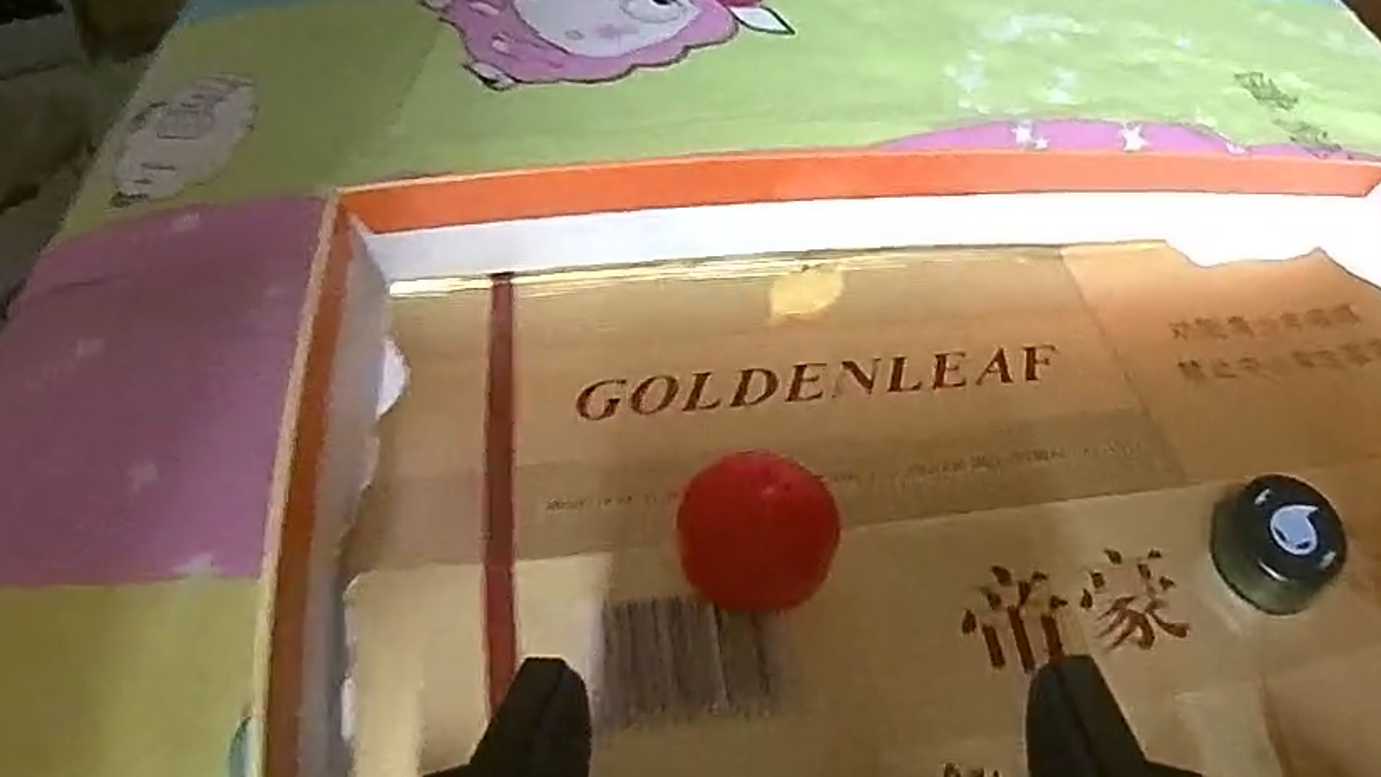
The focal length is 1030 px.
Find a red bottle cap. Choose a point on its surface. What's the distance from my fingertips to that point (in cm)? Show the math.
Where the fingertips would meet: at (813, 681), depth ≈ 13.1 cm
Red bottle cap: at (757, 530), depth ≈ 18.6 cm
Forward = object depth - fingertip depth = 18.6 - 13.1 = 5.5 cm
Right of the fingertips ≈ -1.0 cm
Down from the fingertips ≈ -1.4 cm
Straight-line distance = √(forward² + right² + down²) = √(5.5² + (-1.0)² + (-1.4)²) = 5.8 cm
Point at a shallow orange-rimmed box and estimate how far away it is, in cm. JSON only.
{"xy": [829, 203], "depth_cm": 25.1}
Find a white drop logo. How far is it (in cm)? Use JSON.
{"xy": [1291, 535], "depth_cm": 20.2}
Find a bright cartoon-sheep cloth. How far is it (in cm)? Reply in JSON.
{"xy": [662, 15], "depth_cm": 34.4}
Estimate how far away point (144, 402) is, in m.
0.213
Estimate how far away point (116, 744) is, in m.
0.160
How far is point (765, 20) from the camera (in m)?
0.346
